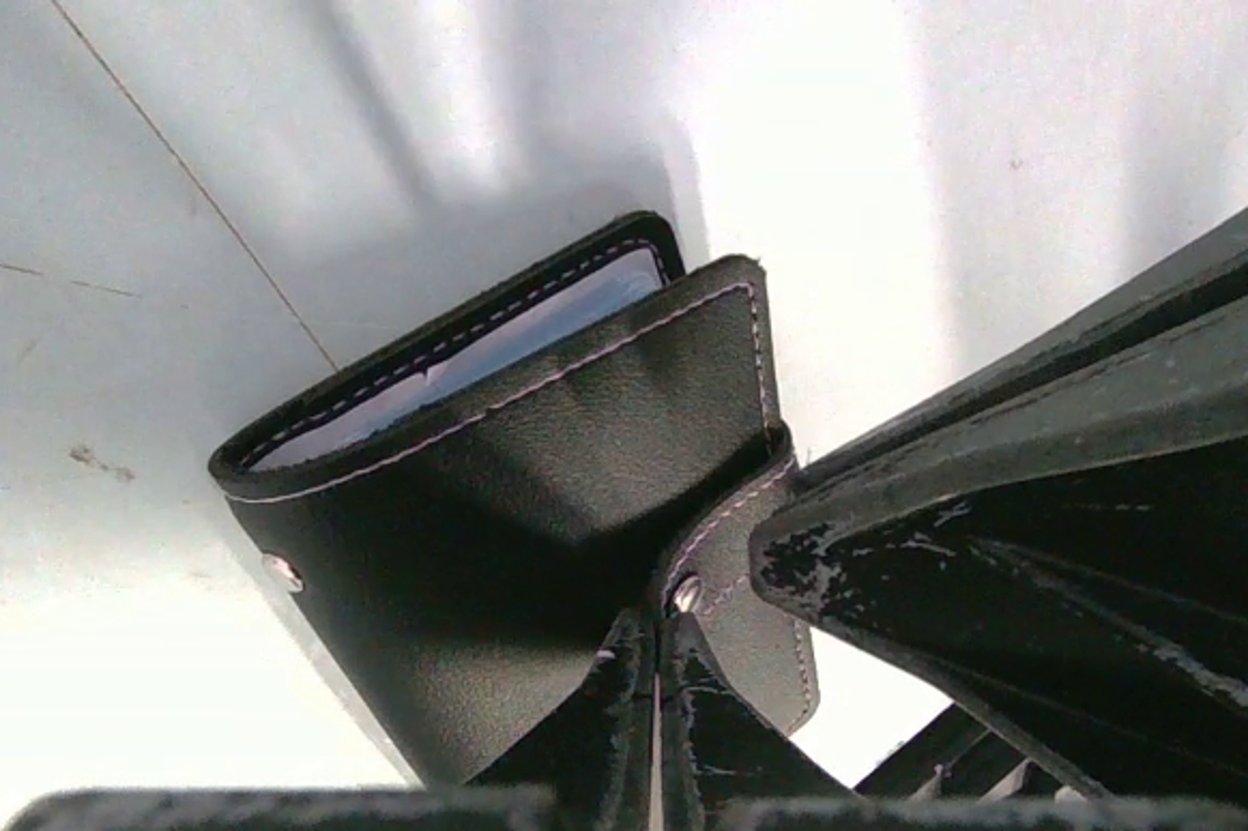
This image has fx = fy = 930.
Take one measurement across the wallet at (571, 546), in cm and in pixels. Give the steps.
True span ≈ 7.8 cm
Edge pixels: (343, 673), (785, 429)
Span in the image = sqrt((785 - 343)^2 + (673 - 429)^2) = 505 px
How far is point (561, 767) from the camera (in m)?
0.084
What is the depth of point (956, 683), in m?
0.111
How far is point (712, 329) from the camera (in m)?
0.136
